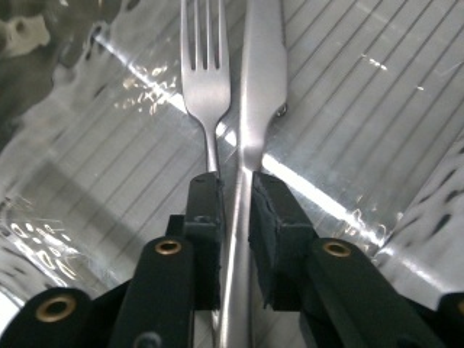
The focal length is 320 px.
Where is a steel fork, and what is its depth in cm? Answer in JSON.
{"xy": [208, 80], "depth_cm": 15.5}
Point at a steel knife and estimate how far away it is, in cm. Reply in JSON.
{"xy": [261, 74], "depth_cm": 15.1}
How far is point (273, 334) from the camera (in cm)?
13.1
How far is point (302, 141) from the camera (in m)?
0.153
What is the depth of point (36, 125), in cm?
15.7
